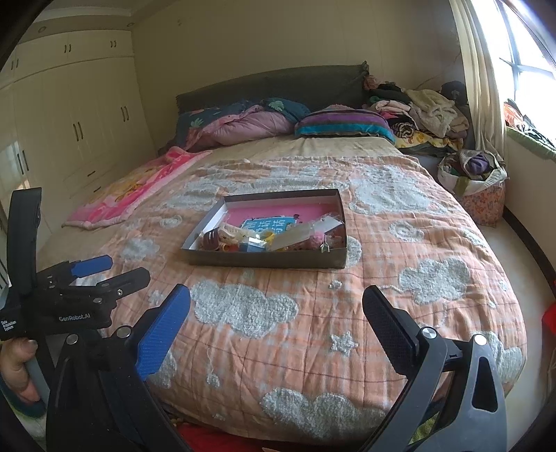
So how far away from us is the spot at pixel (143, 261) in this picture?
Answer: 41.7 cm
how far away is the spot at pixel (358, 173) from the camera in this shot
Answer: 66.4 cm
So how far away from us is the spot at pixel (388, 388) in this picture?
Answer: 16.9 cm
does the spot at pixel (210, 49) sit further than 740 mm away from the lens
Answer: yes
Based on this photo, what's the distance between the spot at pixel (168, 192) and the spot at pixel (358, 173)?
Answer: 73.3 cm
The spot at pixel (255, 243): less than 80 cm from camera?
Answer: yes
